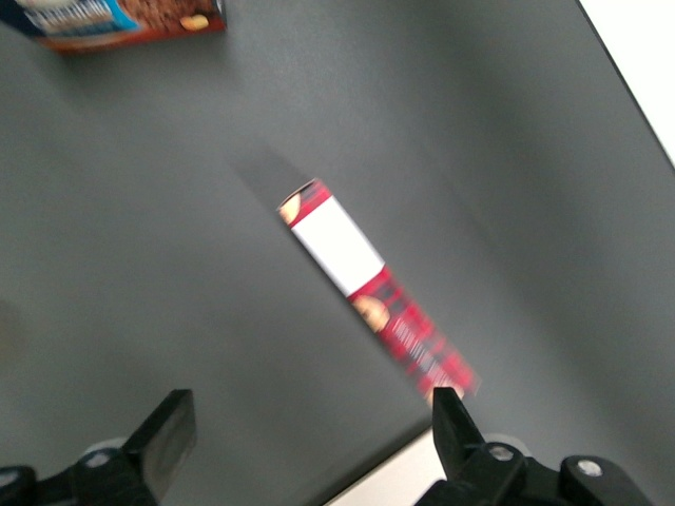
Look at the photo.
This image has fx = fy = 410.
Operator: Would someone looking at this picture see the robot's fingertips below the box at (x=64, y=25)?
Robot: yes
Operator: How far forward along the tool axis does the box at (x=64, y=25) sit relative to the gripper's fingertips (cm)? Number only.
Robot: 21.1
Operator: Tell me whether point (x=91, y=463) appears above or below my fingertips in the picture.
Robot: below
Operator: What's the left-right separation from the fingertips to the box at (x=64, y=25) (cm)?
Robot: left by 21.3
